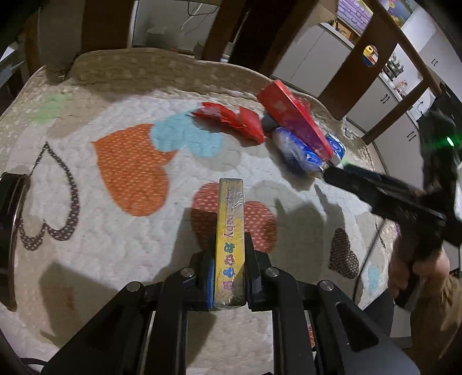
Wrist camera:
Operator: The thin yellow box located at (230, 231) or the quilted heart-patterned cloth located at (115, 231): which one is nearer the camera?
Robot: thin yellow box
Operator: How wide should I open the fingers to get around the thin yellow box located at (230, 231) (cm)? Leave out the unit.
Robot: 1.5
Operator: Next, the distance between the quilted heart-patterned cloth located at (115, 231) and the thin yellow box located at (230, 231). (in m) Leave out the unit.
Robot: 0.105
